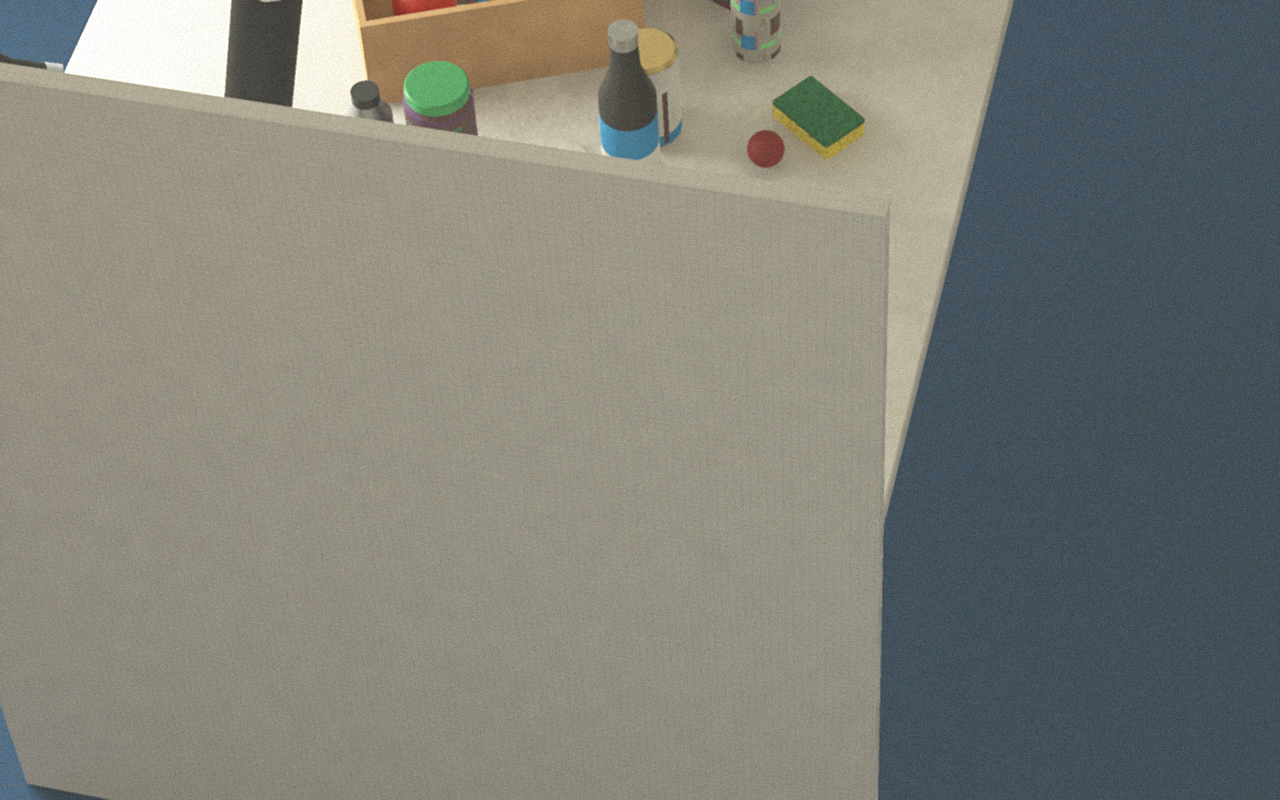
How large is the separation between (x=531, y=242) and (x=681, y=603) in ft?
1.751

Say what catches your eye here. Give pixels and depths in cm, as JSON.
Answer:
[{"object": "bottle", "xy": [628, 100], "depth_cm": 355.9}, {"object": "ball", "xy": [765, 148], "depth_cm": 367.1}]

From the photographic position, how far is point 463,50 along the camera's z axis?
3740 mm

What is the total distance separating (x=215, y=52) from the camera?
151.12 inches

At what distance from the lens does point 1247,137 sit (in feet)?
15.292

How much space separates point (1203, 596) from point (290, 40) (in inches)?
57.17

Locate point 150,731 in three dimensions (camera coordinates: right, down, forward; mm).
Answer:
(-548, 371, 3953)

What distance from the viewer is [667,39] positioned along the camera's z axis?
3.653m

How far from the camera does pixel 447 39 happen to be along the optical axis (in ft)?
12.215

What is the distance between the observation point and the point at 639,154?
3616 mm

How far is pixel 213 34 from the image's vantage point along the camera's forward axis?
385.5cm

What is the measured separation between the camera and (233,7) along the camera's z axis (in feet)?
10.837

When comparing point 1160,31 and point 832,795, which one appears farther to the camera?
point 1160,31

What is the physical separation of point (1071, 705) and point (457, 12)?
1118 mm

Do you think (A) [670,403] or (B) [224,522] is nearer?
(A) [670,403]

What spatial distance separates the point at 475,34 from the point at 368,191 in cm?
65.2

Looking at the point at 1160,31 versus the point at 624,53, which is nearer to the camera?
the point at 624,53

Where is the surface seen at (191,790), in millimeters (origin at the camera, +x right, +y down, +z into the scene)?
(-513, 446, 4037)
